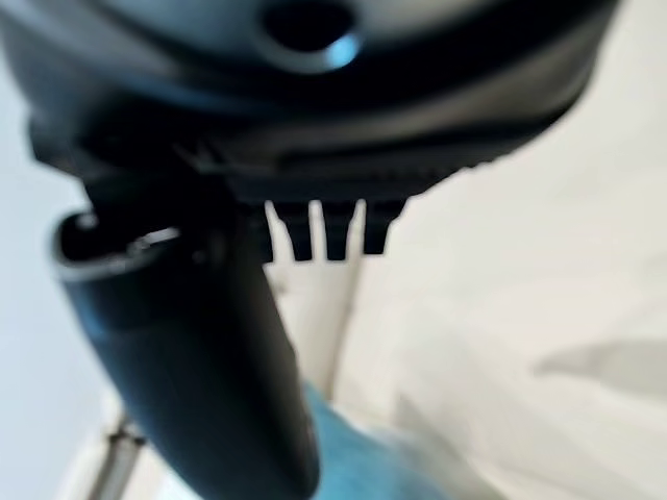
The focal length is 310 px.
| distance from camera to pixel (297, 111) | 0.046 m |
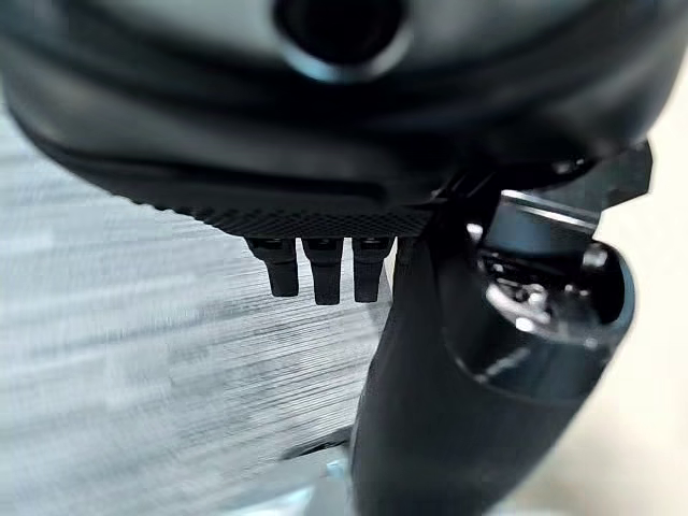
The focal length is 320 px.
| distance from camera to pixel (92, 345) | 0.546 m |
